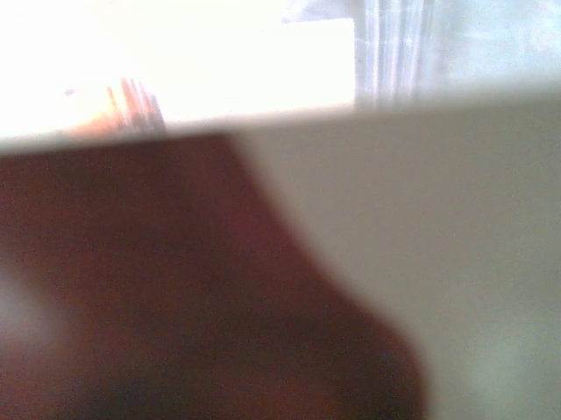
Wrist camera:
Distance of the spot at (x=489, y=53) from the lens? Maybe 0.116 m.
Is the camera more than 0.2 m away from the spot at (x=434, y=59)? No
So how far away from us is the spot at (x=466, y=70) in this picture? Roughly 0.121 m from the viewpoint.
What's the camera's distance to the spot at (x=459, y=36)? Approximately 0.121 m.
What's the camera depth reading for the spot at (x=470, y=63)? Somewhere near 0.120 m.
